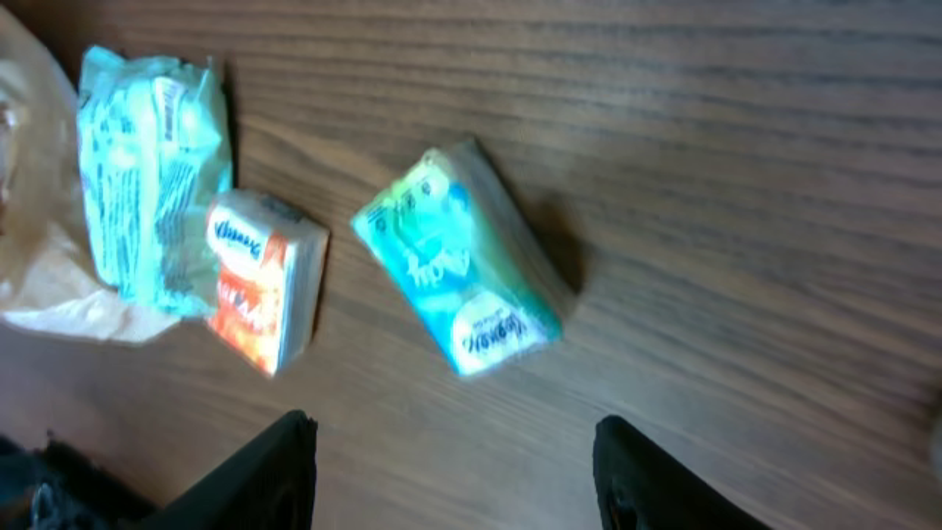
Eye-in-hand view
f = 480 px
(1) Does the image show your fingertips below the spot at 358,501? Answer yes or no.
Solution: no
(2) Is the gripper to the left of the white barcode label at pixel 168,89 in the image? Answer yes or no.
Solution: no
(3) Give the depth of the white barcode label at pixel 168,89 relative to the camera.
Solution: 199 mm
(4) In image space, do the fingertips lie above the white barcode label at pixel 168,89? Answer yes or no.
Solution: no
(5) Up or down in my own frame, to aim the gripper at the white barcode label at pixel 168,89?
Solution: up
